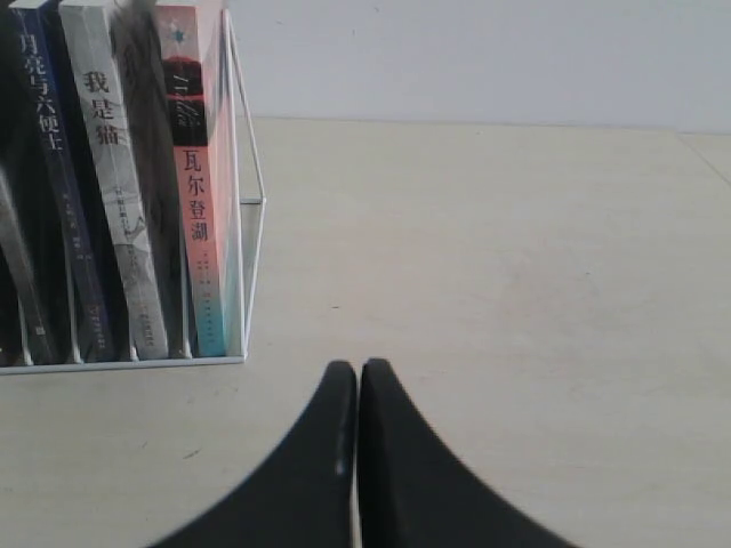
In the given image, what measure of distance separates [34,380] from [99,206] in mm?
123

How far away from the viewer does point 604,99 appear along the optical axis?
65.3 cm

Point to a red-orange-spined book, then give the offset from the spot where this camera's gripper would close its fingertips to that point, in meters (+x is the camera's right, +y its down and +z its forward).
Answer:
[195,194], offset (-0.084, -0.060, 0.165)

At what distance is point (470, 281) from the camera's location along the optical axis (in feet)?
1.402

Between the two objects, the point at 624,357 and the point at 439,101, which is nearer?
the point at 624,357

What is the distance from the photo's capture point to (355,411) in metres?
0.094

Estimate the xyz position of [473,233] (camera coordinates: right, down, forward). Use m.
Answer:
(0.094, -0.015, 0.480)

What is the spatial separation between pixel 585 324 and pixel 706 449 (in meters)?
0.104

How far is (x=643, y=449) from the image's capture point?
315 millimetres

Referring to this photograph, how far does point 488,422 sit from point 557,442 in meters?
0.039

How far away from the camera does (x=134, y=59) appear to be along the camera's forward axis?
0.268 m

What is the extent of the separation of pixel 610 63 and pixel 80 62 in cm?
56.5

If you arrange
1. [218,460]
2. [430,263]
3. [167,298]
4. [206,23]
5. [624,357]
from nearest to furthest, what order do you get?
[206,23] < [218,460] < [167,298] < [624,357] < [430,263]

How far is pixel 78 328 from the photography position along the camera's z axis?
346mm

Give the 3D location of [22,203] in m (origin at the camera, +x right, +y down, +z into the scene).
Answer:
(-0.180, -0.025, 0.300)

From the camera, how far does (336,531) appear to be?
61 millimetres

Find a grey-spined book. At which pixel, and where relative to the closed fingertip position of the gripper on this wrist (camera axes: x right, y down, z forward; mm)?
(109, 184), offset (-123, -64, 155)

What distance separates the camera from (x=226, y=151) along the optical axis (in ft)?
1.139

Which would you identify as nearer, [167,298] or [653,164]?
[167,298]
